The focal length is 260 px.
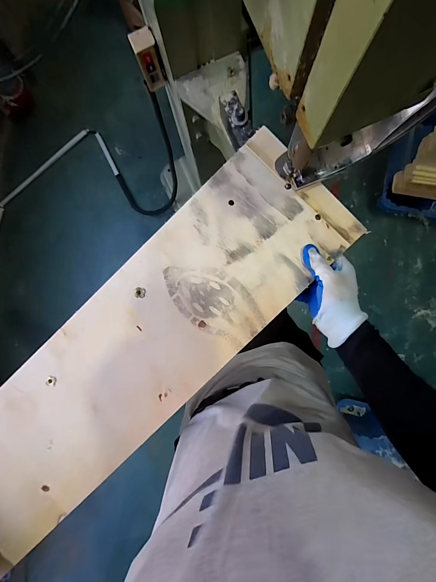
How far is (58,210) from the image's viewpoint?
54.21 inches

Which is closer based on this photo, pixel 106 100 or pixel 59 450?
pixel 59 450

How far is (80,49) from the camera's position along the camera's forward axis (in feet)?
4.299

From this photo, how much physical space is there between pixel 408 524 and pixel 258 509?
0.318 feet

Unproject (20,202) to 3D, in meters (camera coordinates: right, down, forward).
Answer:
(-1.019, -0.455, 1.357)

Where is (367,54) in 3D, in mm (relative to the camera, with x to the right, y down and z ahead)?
(74, -118, 131)

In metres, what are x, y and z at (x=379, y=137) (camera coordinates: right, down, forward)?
(0.193, -0.183, 0.314)

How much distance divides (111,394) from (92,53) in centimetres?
170.3

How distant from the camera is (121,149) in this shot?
146.3 cm

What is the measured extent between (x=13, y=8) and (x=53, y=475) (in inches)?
85.47

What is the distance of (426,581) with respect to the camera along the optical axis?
5.81 inches

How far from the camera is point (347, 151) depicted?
34.6cm

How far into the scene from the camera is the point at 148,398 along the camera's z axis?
0.415 meters

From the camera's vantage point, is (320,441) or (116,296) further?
(116,296)

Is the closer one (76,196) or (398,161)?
(398,161)

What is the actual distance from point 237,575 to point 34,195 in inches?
66.74

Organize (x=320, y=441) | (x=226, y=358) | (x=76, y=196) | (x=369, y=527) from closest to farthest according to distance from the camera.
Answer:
(x=369, y=527) → (x=320, y=441) → (x=226, y=358) → (x=76, y=196)

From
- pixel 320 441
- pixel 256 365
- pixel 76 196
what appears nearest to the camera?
pixel 320 441

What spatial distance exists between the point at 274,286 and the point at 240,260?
0.065 m

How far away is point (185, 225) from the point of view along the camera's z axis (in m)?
0.404

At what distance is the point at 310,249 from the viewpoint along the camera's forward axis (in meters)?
0.385

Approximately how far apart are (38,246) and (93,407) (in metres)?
1.267

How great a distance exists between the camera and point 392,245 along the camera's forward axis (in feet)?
4.452
